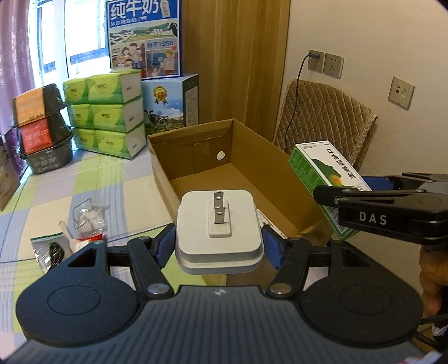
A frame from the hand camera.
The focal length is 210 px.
Q1. distance the carton seen at (318, 163) and the white charger seen at (218, 234)
A1. 14 centimetres

Q2. Quick one: is the white charger under 2 centimetres wide?
A2. no

Q3. I need to know which is nearer the camera, the carton seen at (318, 163) or the white charger.
A3. the white charger

